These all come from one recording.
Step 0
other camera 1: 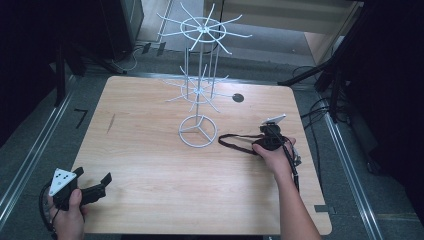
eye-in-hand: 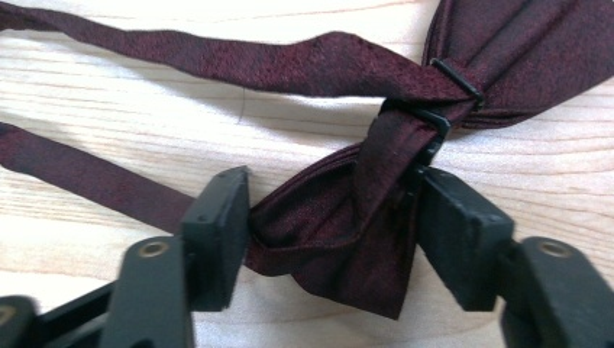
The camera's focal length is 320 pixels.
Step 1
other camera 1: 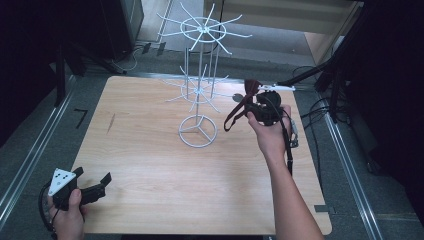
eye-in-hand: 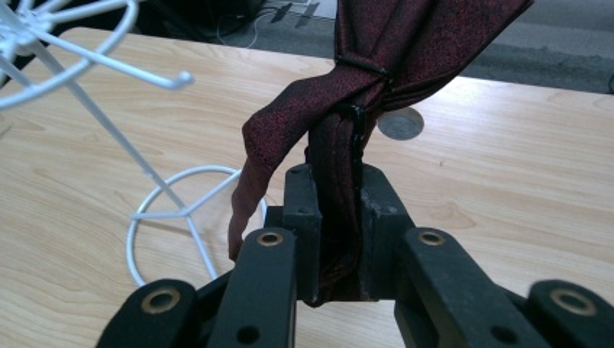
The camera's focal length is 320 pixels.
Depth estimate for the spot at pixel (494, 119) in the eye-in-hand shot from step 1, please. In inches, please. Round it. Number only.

13

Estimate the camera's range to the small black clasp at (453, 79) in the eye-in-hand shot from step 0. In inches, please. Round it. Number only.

3

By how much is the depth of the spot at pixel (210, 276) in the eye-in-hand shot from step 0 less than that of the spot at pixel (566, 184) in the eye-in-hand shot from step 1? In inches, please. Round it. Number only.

8

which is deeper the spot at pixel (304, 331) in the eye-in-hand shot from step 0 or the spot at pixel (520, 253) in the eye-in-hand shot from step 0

spot at pixel (304, 331) in the eye-in-hand shot from step 0

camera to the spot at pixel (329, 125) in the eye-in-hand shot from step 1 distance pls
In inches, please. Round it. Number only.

3

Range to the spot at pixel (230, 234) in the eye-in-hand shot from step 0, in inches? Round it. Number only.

3

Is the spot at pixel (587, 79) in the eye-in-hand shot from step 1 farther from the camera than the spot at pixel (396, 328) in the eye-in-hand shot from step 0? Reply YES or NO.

YES.

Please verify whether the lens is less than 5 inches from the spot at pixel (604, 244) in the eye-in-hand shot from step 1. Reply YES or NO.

NO.

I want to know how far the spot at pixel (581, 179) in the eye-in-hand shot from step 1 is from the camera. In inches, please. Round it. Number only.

11

